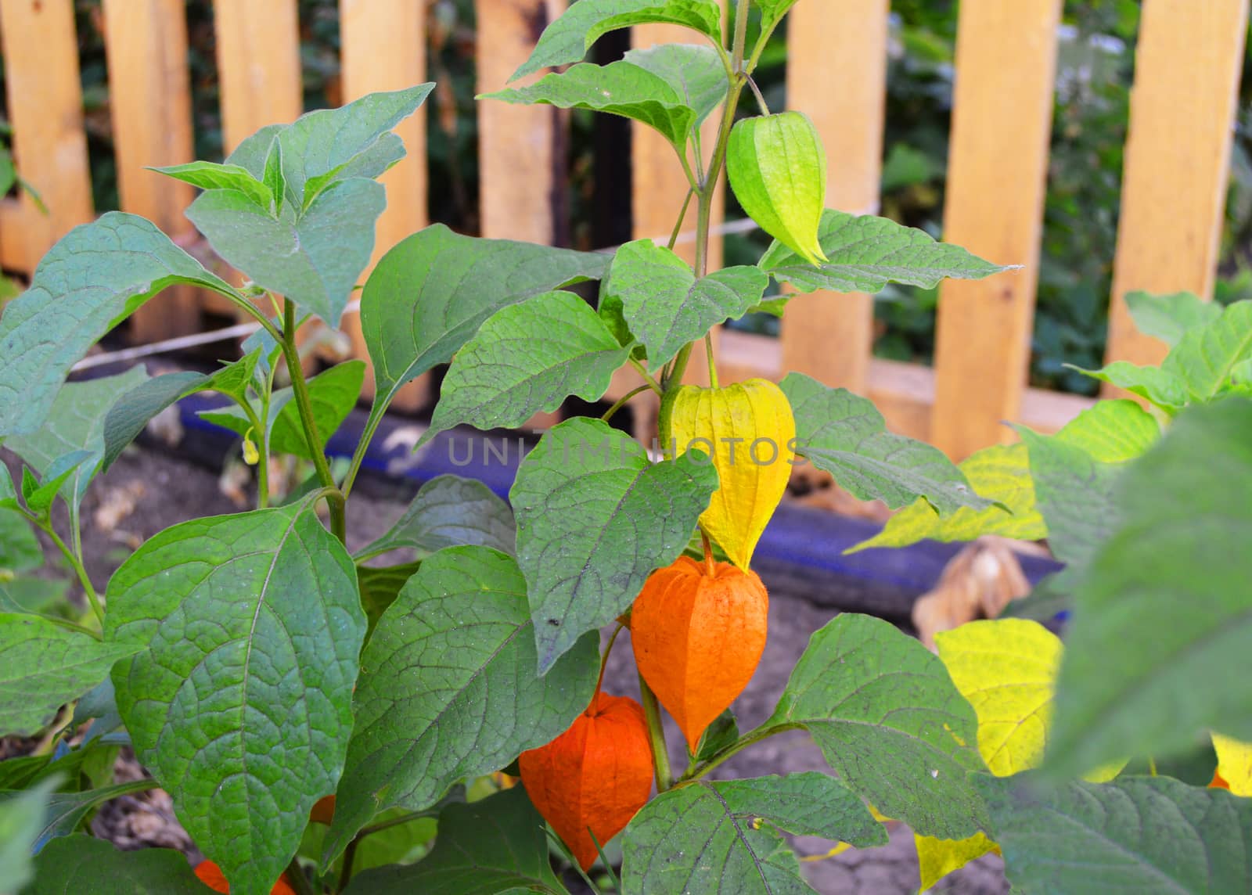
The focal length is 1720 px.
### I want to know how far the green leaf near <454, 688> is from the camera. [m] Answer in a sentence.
Along the camera's viewing axis, the green leaf near <454, 688> is 0.477 m out.

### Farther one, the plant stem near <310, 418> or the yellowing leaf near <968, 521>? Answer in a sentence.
Of the pair the plant stem near <310, 418> and the yellowing leaf near <968, 521>, the one farther out is the yellowing leaf.

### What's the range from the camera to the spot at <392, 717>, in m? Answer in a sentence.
The estimated depth of the spot at <392, 717> from the camera is 0.475 m.

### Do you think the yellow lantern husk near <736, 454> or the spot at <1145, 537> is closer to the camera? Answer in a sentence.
Of the yellow lantern husk near <736, 454> and the spot at <1145, 537>, the one in front from the camera's view is the spot at <1145, 537>.

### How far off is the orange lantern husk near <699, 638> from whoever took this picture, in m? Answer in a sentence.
The orange lantern husk near <699, 638> appears at a camera distance of 0.473 m.

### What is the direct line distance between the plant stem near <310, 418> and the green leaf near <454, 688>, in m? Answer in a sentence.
The actual distance between the plant stem near <310, 418> and the green leaf near <454, 688> is close to 0.092 m.

